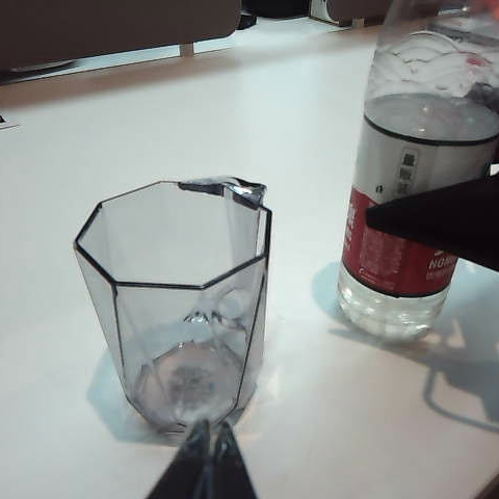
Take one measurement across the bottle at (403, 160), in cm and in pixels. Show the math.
Actual span ~ 5.9 cm
Edges: (357, 152), (482, 175)
Span in pixels = sqrt((482 - 357)**2 + (175 - 152)**2) = 127 px
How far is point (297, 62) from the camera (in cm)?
79.6
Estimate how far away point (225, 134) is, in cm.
54.4
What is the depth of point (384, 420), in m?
0.25
